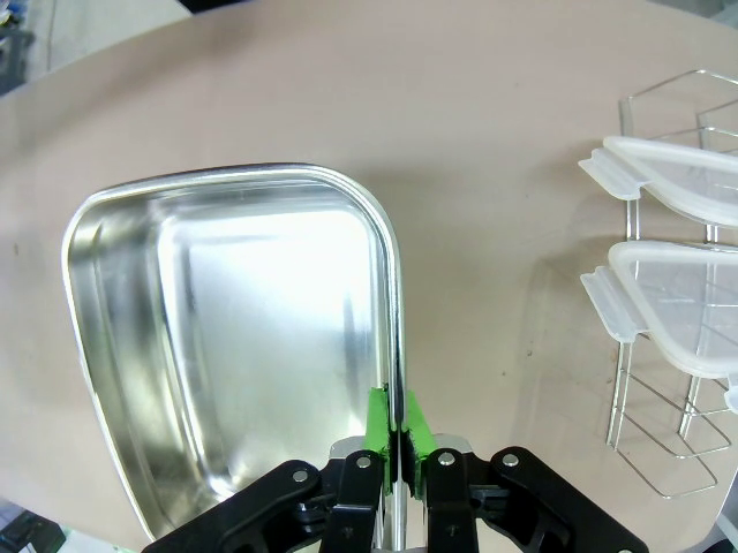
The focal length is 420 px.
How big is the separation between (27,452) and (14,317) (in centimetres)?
25.9

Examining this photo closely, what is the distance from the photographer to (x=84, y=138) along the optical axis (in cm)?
35.3

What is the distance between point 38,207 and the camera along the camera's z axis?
0.39m

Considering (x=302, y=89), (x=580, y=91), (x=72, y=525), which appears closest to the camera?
(x=580, y=91)

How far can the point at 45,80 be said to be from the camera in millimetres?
353

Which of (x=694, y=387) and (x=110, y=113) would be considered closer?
(x=694, y=387)

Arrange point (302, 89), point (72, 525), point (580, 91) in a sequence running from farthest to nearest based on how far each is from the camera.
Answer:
point (72, 525), point (302, 89), point (580, 91)

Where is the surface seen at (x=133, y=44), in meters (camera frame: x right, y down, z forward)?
(-0.222, -0.240, 0.318)

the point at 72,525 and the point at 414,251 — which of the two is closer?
the point at 414,251

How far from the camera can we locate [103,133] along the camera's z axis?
0.34 m

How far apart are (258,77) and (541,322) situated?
0.948 feet

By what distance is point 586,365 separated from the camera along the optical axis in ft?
0.94

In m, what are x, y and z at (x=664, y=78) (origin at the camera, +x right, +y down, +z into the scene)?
(0.230, -0.160, 0.229)

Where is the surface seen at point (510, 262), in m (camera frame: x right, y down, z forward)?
(0.107, -0.020, 0.287)

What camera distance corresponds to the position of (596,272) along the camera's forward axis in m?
0.27

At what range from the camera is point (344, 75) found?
28.7 centimetres

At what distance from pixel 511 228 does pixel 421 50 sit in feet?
0.48

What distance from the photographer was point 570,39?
0.24 metres

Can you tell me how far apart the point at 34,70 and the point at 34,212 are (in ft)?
5.82

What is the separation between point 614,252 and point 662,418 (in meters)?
0.15

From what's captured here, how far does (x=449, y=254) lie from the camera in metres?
0.30

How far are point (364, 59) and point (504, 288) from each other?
0.20 meters

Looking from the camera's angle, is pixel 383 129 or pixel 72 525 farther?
pixel 72 525
